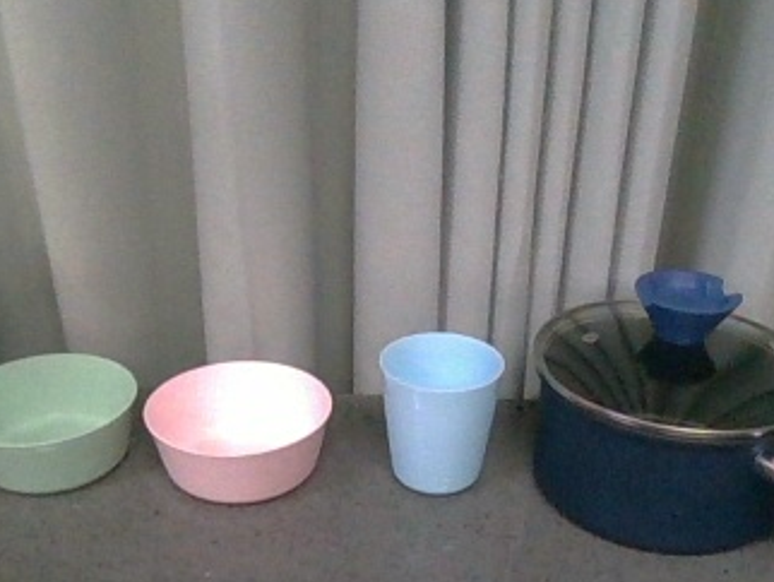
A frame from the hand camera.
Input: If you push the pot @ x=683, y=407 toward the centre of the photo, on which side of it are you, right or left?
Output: right
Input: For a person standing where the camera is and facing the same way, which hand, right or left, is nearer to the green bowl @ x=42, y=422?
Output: left
